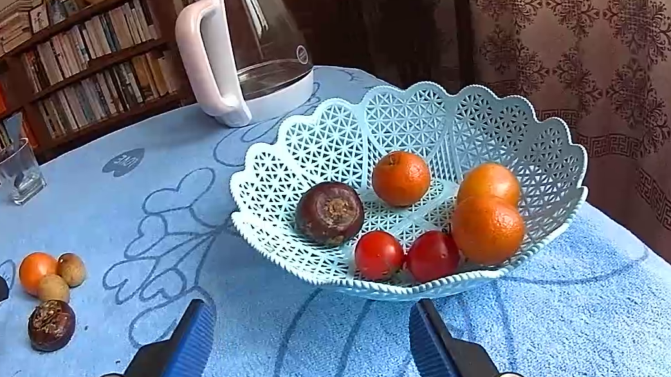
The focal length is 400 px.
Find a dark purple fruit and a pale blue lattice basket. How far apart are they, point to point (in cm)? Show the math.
Dark purple fruit: pixel (331, 213), depth ≈ 24.3 cm
Pale blue lattice basket: pixel (467, 129), depth ≈ 28.7 cm
Difference in the image plane ≈ 12.7 cm
Depth difference = 28.7 − 24.3 = 4.4 cm
Total distance = √(difference in the image plane² + depth difference²) = √(12.7² + 4.4²) = 13.4 cm
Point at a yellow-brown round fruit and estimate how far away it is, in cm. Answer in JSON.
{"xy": [71, 266], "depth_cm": 27.2}
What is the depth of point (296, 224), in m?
0.26
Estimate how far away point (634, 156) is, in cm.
62.4
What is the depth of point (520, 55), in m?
0.76
